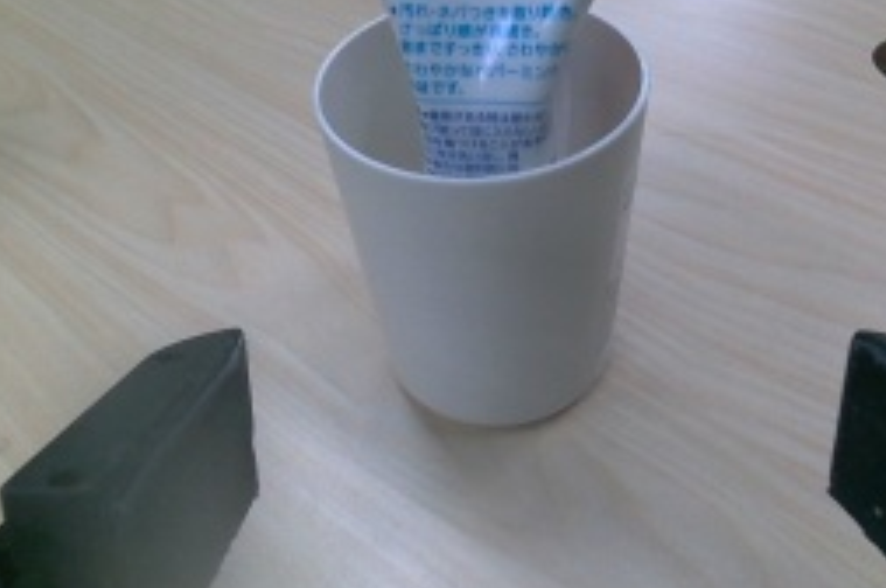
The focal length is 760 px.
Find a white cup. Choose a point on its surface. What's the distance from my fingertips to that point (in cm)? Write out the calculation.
Where the fingertips would meet: pixel (535, 365), depth ≈ 11.2 cm
White cup: pixel (488, 253), depth ≈ 16.2 cm
Ahead = object depth − fingertip depth = 16.2 − 11.2 = 5.0 cm
Right of the fingertips ≈ -0.6 cm
Down from the fingertips ≈ -2.1 cm
Total distance = √(ahead² + right² + down²) = √(5.0² + (-0.6)² + (-2.1)²) = 5.5 cm
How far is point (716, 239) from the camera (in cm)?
27.0
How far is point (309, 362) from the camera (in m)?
0.246
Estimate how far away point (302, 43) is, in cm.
38.1
